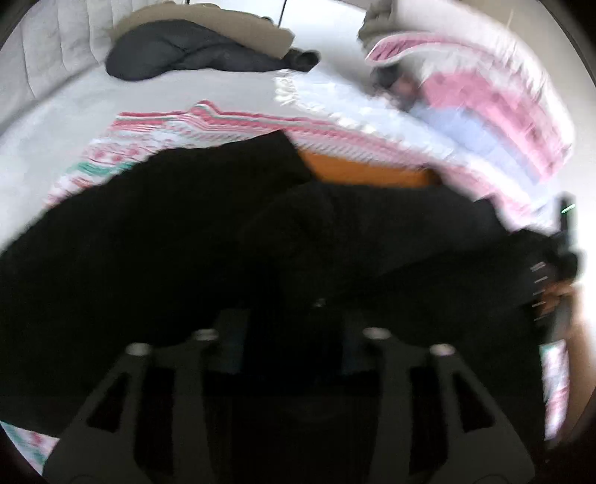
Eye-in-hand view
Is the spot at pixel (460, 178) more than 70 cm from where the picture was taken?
no
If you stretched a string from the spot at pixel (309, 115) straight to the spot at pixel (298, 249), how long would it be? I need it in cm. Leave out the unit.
28.6
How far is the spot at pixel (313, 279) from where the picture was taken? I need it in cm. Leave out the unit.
13.0
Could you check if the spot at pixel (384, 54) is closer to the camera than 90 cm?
yes
